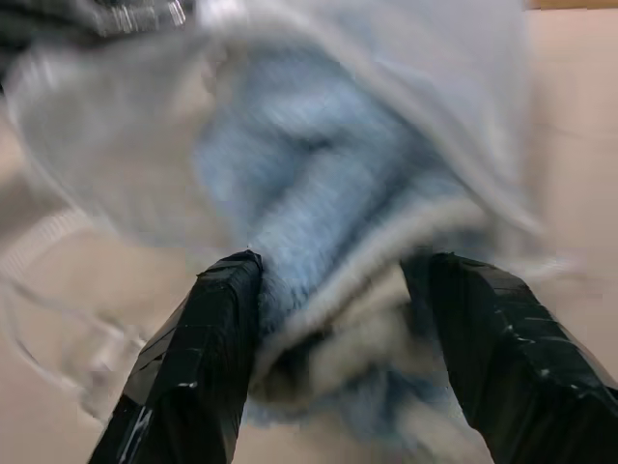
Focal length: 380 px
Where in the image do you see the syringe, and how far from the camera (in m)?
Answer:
I don't see any syringe in this image.
